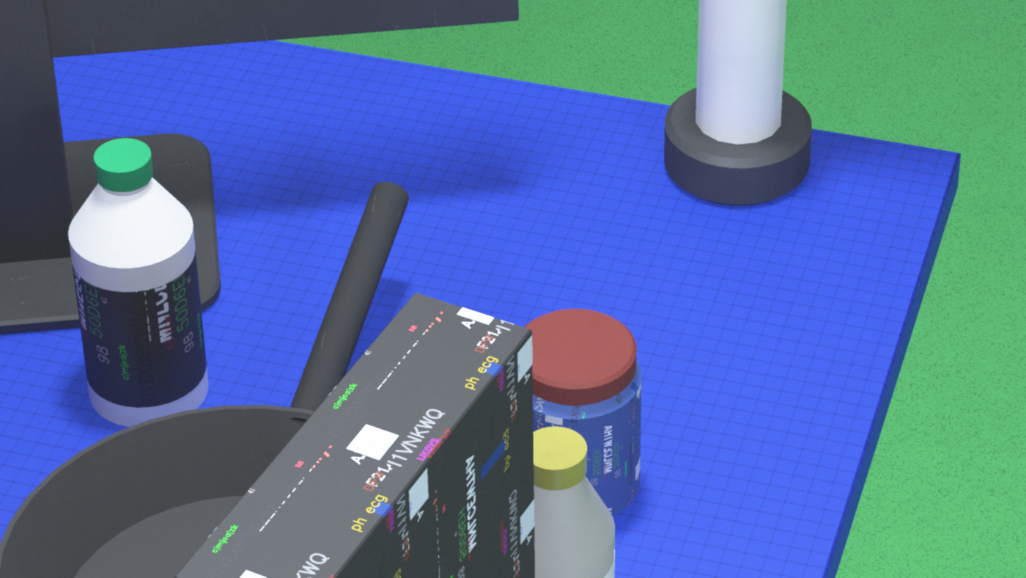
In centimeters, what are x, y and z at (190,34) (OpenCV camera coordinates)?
(-18.2, -14.3, 181.3)

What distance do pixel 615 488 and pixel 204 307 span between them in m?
0.292

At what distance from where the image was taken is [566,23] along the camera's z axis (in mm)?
3194

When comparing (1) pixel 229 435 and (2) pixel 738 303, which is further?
(2) pixel 738 303

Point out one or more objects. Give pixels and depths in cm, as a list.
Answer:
- bottle [137,292]: 170.7 cm

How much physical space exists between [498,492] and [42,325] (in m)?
0.522

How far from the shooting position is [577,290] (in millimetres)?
1855

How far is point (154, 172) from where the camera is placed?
76.00 inches

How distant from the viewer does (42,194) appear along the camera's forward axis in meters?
1.837

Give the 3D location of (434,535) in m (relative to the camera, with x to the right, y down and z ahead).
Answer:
(-0.033, 0.101, 1.327)

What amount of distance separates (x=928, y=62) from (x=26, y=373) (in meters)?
1.516

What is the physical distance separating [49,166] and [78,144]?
0.424 feet

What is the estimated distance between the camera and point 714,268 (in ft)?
6.129

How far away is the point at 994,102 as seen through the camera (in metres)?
3.082

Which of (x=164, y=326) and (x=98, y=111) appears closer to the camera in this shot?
(x=164, y=326)

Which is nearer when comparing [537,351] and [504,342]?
[504,342]

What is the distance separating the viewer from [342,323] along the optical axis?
174.8cm

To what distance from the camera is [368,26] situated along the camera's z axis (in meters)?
1.824
